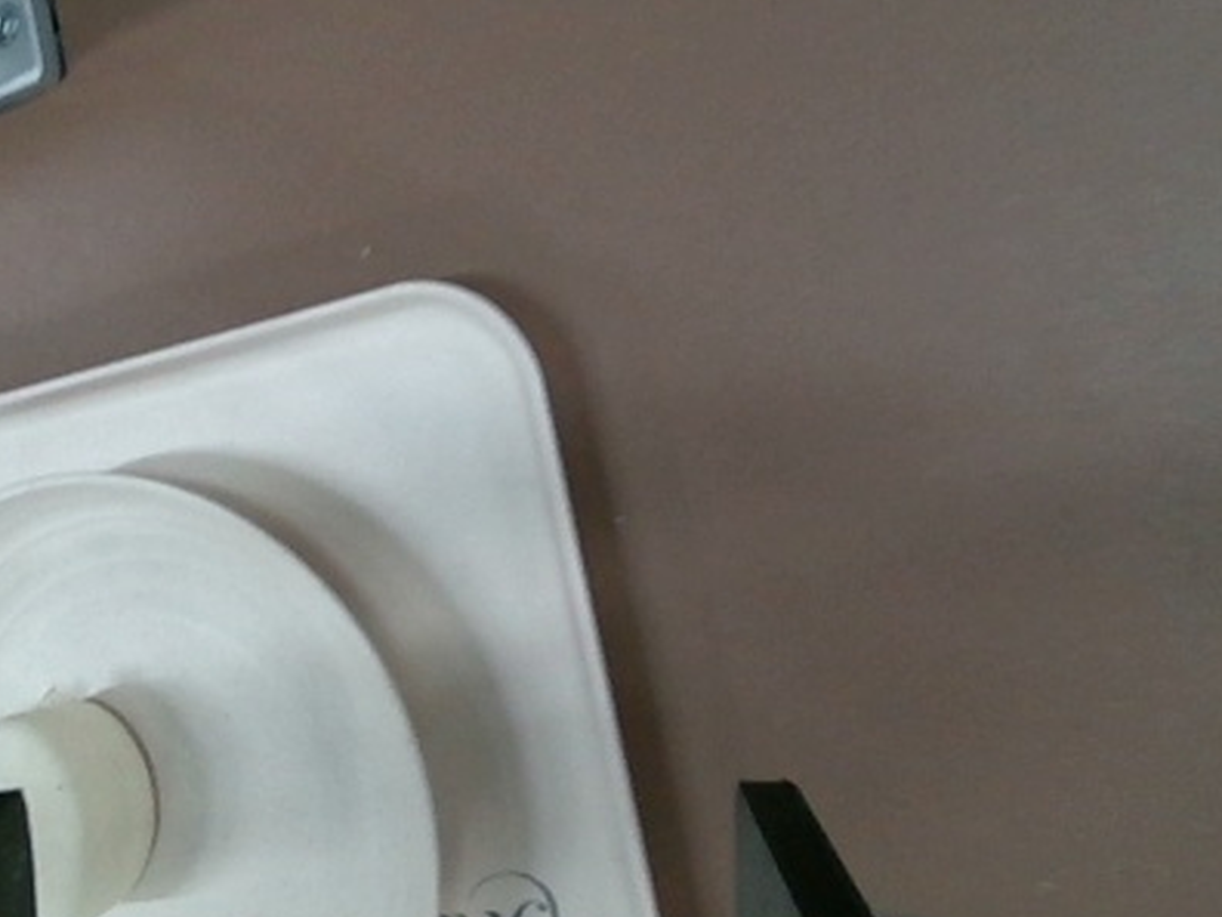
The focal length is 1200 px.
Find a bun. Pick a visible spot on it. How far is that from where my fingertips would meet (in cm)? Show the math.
Where the fingertips would meet: at (385, 807), depth ~ 16.4 cm
Bun: at (78, 795), depth ~ 32.8 cm
Ahead = object depth - fingertip depth = 32.8 - 16.4 = 16.4 cm
Right of the fingertips ~ -9.5 cm
Down from the fingertips ~ 5.7 cm
Straight-line distance = sqrt(ahead**2 + right**2 + down**2) = sqrt(16.4**2 + (-9.5)**2 + 5.7**2) = 19.8 cm
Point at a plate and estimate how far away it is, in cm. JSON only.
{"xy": [270, 770], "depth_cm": 33.6}
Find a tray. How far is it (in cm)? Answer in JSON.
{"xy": [501, 526], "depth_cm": 31.3}
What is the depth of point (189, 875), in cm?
34.5
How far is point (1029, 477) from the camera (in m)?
0.27
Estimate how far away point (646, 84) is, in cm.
30.5
